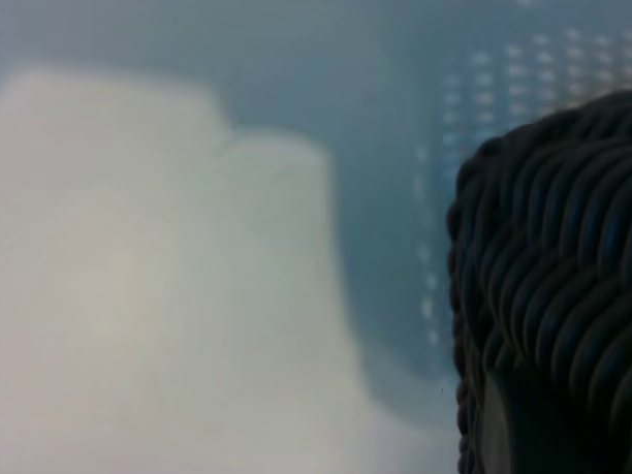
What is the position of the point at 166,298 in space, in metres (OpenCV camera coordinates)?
(-0.062, 0.026, 0.224)

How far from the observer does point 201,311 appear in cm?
22.7

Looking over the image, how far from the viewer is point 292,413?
24.4 centimetres

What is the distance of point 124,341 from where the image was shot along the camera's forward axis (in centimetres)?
22.8

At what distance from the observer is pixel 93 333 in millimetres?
225

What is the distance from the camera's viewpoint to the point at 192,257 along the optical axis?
21.9 cm

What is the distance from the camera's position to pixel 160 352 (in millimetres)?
231

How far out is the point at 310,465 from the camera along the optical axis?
0.825 feet

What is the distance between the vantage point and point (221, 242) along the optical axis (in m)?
0.218

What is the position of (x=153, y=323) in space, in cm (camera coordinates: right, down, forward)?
(-6.9, 3.7, 22.7)

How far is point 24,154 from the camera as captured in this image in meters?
0.200

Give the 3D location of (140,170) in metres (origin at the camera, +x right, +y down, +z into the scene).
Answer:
(-0.068, -0.026, 0.206)
